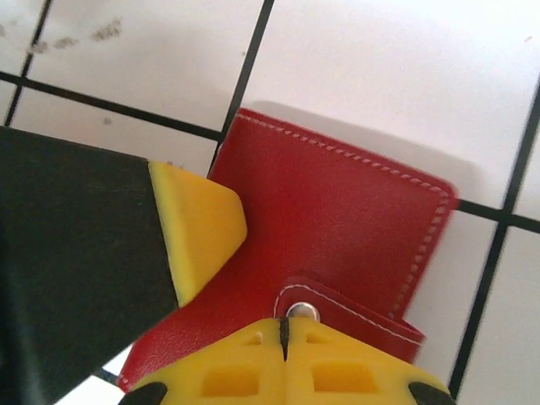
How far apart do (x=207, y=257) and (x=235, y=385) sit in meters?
0.036

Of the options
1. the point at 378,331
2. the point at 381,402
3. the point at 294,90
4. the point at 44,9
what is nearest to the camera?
the point at 381,402

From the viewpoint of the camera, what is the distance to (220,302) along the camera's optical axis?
0.132 metres

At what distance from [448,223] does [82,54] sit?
0.159 metres

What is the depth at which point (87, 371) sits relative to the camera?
7.9 centimetres

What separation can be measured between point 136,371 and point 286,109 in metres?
0.107

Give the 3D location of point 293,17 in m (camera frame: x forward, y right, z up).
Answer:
(0.144, 0.009, 0.069)

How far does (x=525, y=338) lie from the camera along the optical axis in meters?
0.117

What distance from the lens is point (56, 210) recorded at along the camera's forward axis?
0.258 ft

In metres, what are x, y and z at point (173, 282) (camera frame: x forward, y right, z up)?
(0.091, -0.022, -0.019)

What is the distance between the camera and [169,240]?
0.301 ft

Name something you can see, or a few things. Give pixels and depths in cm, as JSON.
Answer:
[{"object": "card holder", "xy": [337, 214], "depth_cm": 12.3}]

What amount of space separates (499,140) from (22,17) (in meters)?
0.202

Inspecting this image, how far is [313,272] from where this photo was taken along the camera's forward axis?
12.4 cm

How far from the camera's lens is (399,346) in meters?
0.115

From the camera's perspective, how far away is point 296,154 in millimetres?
129

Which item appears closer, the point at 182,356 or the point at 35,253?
the point at 35,253

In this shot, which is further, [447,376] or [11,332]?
[447,376]
